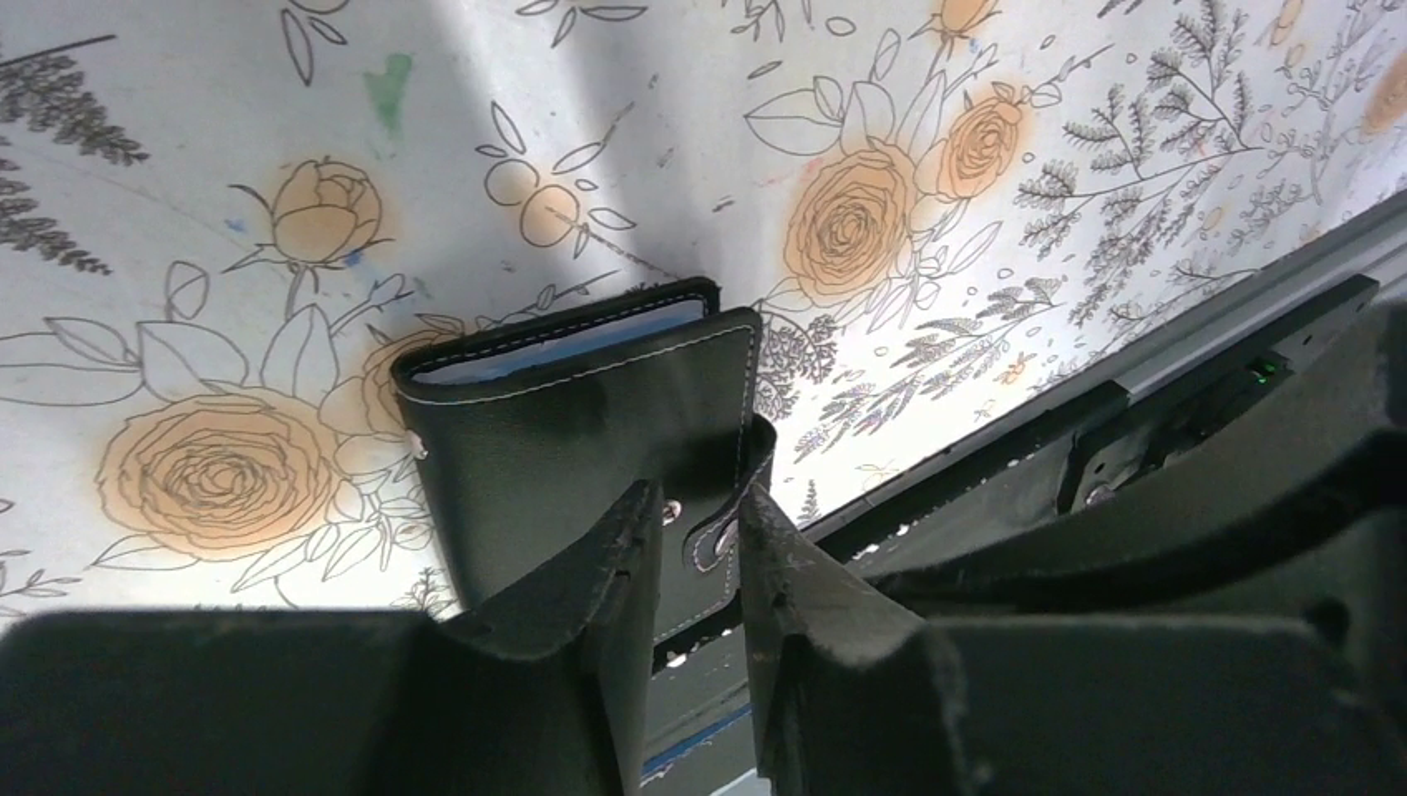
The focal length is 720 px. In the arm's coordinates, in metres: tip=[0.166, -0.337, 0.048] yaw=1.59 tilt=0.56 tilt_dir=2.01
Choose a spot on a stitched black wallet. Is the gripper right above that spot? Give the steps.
Stitched black wallet: pixel (588, 398)
Spot straight below the gripper: (656, 444)
Offset right in the image ≈ -0.015 m
Offset up in the image ≈ 0.018 m
Image right, in the arm's axes = (cos(yaw), sin(yaw)) = (cos(1.59), sin(1.59)) = (-0.019, 1.000)
Image up, in the arm's axes = (-sin(yaw), cos(yaw)) = (-1.000, -0.019)
Move = offset right * image right + offset up * image up = -0.015 * (-0.019, 1.000) + 0.018 * (-1.000, -0.019) = (-0.018, -0.015) m
New position = tip + move = (0.166, -0.337) + (-0.018, -0.015) = (0.148, -0.352) m
Length of the move = sqrt((-0.018)^2 + (-0.015)^2) = 0.023 m
Lined up (within 0.02 m)? 0.023 >= 0.02, so no
